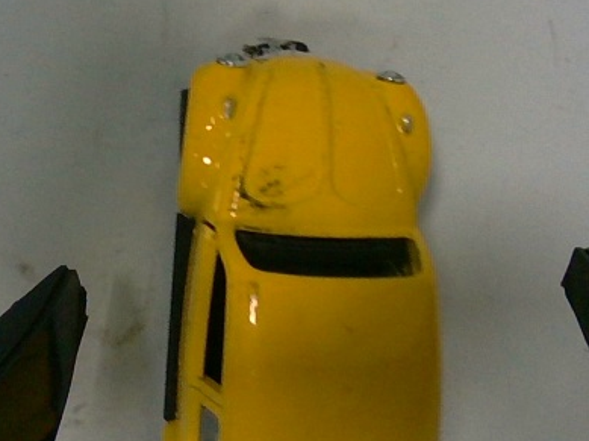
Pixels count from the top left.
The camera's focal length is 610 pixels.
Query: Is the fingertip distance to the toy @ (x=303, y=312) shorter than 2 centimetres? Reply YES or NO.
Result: YES.
